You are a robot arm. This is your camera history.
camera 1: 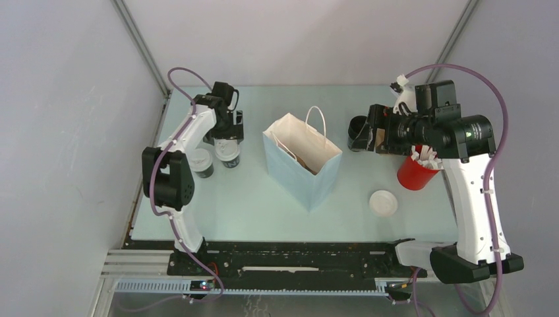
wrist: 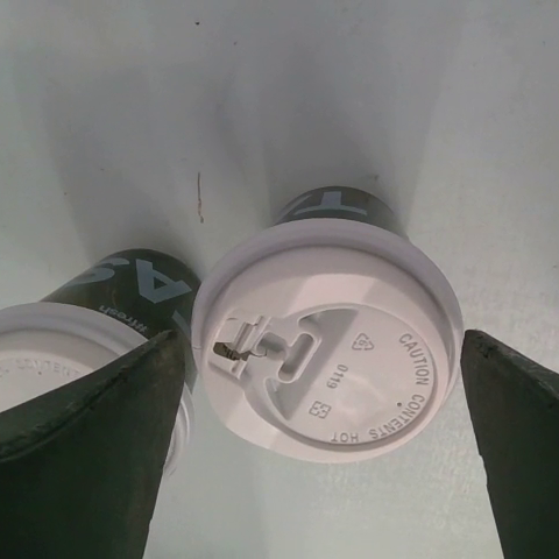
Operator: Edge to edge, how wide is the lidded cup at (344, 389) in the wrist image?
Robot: 85 millimetres
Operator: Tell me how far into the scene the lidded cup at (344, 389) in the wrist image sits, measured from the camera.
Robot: 163 millimetres
